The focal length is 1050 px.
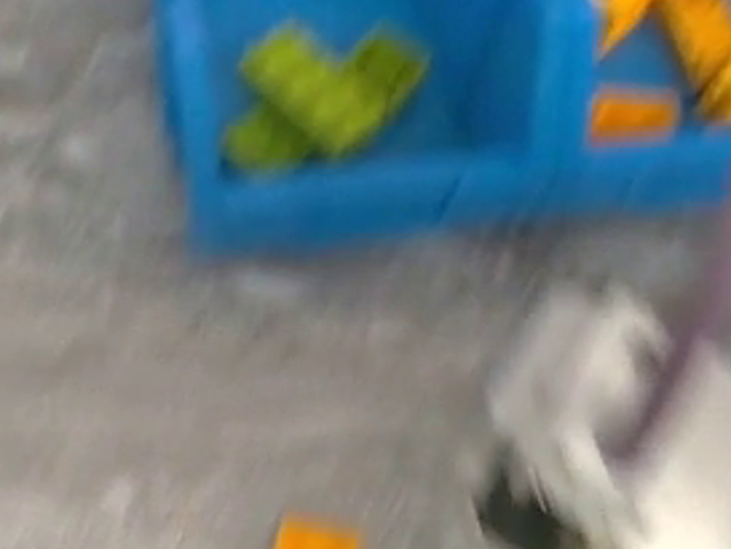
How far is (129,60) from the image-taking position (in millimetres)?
523

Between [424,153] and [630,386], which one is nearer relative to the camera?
[630,386]

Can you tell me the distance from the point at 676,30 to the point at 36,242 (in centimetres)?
33.4

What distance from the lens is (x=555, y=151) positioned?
1.459 feet

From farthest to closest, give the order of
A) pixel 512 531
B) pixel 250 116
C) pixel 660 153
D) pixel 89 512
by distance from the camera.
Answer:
1. pixel 250 116
2. pixel 660 153
3. pixel 89 512
4. pixel 512 531

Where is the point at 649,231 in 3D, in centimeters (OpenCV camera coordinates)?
(13.2, -1.9, 51.1)

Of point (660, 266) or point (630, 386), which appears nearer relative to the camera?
point (630, 386)

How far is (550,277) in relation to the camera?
49.0 centimetres

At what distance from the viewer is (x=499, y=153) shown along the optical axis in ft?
1.48

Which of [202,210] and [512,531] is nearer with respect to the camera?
[512,531]

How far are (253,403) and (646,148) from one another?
0.648 ft

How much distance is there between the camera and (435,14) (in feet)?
1.76

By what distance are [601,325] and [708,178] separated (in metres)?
0.29

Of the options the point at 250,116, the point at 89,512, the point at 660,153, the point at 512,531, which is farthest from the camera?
the point at 250,116

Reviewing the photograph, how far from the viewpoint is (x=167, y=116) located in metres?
0.49

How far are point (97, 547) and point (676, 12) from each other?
0.39m

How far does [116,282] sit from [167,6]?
0.411 ft

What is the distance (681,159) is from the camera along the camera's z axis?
18.28 inches

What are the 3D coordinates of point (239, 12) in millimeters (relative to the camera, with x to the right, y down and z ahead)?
(-65, -132, 542)

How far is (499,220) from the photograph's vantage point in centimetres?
50.3

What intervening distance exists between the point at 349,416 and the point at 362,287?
63 millimetres

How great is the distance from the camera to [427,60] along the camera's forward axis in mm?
514

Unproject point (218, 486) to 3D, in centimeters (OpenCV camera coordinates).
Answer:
(-5.9, 8.5, 41.5)
